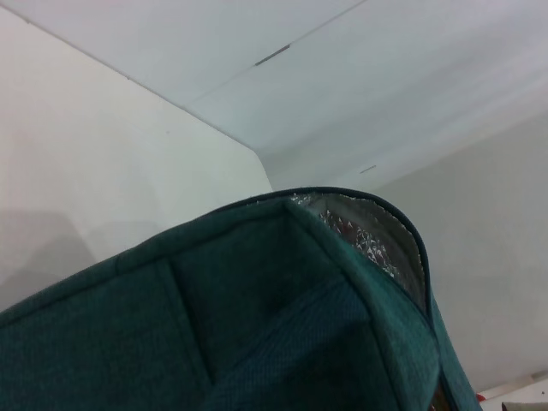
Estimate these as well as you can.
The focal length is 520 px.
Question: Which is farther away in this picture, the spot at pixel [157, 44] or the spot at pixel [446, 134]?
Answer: The spot at pixel [446, 134].

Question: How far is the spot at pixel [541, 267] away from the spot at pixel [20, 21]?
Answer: About 1.53 metres.

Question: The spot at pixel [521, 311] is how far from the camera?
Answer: About 1.55 metres.

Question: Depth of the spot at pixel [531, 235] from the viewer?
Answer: About 1.53 metres.

